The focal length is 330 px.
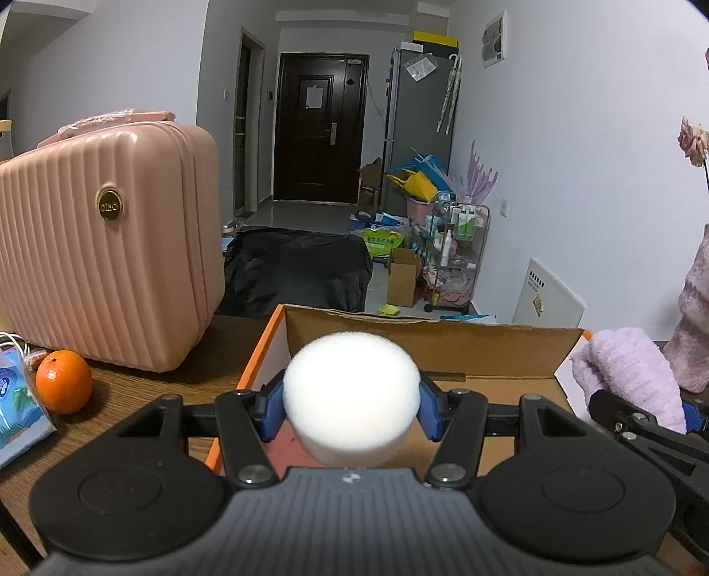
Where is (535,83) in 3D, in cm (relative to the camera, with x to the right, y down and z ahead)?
(82.9, -96.1, 110.0)

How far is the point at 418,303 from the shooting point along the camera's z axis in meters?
2.055

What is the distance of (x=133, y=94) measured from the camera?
1.829 m

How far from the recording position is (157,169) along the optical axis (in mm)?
202

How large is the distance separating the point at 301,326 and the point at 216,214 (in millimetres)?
152

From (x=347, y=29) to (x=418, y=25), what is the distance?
4.198ft

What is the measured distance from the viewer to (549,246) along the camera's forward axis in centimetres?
112.4

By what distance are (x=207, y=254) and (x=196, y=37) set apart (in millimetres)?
2517

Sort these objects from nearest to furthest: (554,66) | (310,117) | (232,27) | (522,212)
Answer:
(554,66) < (522,212) < (232,27) < (310,117)

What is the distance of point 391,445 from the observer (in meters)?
0.110

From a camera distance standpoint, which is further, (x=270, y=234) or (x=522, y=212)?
(x=522, y=212)

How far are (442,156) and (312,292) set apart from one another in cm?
206.8

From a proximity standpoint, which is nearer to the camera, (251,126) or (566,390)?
(566,390)

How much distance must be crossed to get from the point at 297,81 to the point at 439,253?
3391 millimetres

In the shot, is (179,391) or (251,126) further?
(251,126)

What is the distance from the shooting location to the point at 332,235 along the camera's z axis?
106.9cm

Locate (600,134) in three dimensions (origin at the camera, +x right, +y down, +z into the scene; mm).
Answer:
(799, -520, 751)

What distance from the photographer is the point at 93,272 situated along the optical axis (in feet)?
0.730

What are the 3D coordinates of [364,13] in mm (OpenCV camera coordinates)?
(156, -3551, 3047)

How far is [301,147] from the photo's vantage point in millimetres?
4138

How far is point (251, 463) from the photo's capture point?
0.209 feet

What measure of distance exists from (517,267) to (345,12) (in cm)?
390.6

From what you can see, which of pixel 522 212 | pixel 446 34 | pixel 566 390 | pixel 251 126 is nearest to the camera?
pixel 566 390
